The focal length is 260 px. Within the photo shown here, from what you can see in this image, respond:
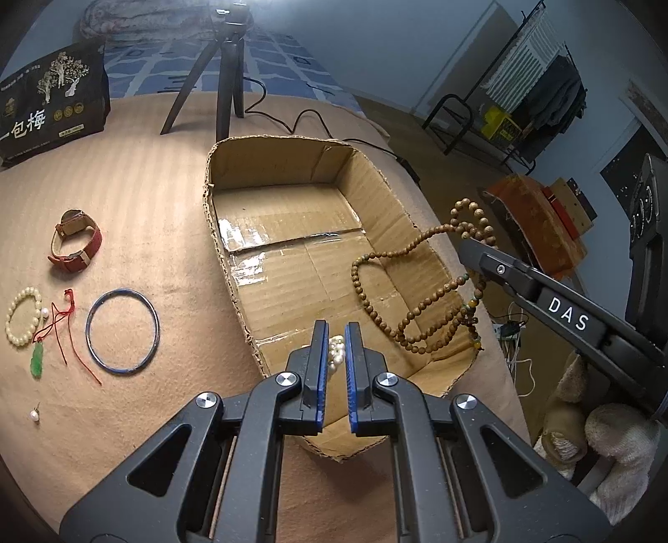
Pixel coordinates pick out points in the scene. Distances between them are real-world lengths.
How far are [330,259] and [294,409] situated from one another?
7.38 inches

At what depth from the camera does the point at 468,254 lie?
15.2 cm

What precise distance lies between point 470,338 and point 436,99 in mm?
2136

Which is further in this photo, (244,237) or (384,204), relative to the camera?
(384,204)

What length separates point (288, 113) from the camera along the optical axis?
0.39m

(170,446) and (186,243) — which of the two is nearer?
(170,446)

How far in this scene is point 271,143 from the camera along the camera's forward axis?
229mm

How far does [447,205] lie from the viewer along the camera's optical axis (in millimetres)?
1118

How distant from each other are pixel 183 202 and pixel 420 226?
0.30m

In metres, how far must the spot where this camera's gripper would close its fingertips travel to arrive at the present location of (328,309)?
0.09

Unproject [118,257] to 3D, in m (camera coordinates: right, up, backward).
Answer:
(-0.190, 0.005, -0.166)

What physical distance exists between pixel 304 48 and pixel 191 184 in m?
1.01

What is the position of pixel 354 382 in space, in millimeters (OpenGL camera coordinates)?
(7, -40, -79)

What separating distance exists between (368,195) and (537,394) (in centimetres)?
119.6

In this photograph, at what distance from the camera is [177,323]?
166 millimetres

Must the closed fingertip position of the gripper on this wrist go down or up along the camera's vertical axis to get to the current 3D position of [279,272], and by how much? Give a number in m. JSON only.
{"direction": "up", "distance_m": 0.027}

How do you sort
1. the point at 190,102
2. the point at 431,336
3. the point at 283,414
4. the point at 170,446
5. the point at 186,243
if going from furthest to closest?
the point at 190,102 > the point at 431,336 > the point at 186,243 > the point at 283,414 > the point at 170,446

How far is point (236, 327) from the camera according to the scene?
185 millimetres

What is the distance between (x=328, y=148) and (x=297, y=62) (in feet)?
2.22

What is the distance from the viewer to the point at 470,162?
5.529 feet

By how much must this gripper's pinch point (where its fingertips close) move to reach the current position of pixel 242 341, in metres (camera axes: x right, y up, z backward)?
(-0.070, -0.025, -0.051)

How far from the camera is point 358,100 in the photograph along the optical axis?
1.46 m

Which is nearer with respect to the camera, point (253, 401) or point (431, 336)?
point (253, 401)

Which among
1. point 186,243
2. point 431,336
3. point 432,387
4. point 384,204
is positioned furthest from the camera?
point 384,204

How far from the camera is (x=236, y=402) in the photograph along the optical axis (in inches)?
2.76

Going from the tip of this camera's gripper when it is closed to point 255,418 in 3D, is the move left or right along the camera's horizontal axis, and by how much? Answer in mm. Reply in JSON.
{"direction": "left", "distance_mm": 21}

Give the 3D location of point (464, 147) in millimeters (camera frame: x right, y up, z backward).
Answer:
(1063, 954, -1773)
